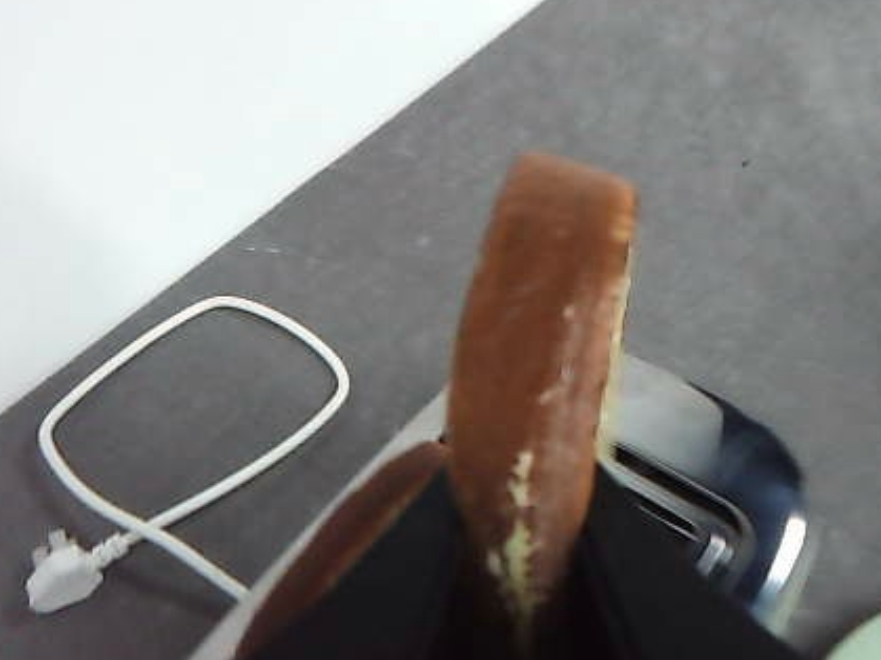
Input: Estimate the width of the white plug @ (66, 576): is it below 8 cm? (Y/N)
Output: Y
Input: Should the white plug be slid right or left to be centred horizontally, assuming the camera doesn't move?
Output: right
